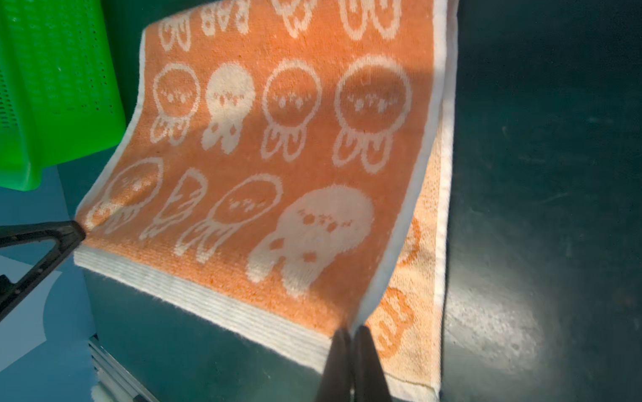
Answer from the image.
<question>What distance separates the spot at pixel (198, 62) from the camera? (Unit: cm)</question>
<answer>Close to 22.0 cm.</answer>
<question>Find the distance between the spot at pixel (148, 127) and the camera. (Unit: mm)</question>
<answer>The camera is 255 mm from the spot at pixel (148, 127).</answer>
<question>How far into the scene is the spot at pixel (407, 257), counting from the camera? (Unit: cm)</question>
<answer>About 18.3 cm.</answer>
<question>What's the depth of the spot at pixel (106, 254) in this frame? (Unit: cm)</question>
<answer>I'd say 19.0 cm.</answer>
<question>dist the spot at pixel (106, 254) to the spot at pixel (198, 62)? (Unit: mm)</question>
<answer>It's about 138 mm.</answer>
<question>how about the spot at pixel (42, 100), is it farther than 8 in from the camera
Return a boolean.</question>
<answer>True</answer>
